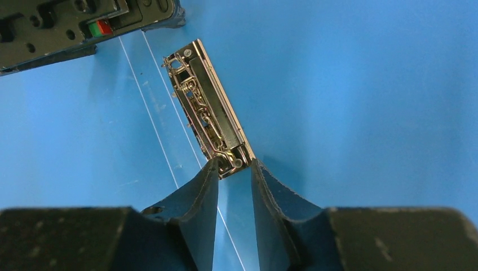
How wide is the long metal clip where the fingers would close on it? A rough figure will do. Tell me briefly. Roughly 3 cm.
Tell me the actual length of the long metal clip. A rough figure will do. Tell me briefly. Somewhere around 10 cm.
